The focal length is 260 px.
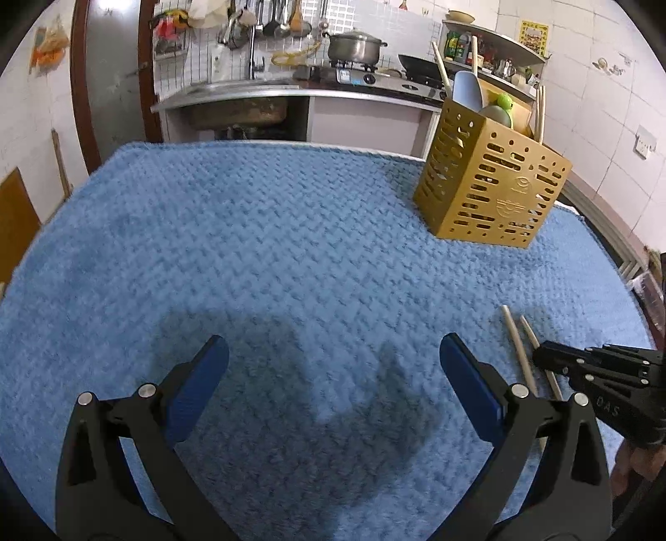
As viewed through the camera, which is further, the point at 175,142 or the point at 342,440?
the point at 175,142

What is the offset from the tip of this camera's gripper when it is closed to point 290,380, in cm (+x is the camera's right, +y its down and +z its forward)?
(-2.3, 3.0, 0.3)

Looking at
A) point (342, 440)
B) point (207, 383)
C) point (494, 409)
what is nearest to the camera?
point (494, 409)

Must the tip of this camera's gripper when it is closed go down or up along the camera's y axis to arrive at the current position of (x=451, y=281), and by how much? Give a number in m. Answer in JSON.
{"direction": "up", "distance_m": 0.021}

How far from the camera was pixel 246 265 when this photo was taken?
18.7 centimetres

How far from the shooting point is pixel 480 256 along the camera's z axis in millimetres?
235

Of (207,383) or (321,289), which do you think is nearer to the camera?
(207,383)

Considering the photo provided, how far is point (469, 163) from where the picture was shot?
0.183m

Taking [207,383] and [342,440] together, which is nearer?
[207,383]

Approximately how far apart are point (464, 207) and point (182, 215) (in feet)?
0.897

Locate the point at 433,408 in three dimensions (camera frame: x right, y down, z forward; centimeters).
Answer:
(6.1, 8.6, 12.9)

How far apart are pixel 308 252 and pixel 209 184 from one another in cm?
15.7

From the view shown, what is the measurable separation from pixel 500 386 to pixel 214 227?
0.232 m

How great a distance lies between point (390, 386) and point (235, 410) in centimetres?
8.9

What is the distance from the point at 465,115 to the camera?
0.573ft

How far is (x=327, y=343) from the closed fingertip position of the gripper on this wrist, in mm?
26

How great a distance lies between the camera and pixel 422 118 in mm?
1054

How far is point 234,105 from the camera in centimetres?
81.4

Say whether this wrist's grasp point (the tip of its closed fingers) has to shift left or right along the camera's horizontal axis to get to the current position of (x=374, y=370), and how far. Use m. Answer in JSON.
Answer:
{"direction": "right", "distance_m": 0.025}

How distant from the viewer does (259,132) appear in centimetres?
108.6

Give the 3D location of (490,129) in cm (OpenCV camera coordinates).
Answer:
(12.8, -11.0, 15.8)

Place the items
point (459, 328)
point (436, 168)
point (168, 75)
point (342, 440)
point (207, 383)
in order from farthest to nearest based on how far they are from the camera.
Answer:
point (168, 75), point (436, 168), point (459, 328), point (342, 440), point (207, 383)

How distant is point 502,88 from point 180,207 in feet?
6.859

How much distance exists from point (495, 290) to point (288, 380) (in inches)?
7.60

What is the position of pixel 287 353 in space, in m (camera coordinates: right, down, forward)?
(-0.027, 0.052, 0.145)

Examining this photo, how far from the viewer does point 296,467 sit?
10.0 centimetres

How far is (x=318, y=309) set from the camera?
0.557 ft
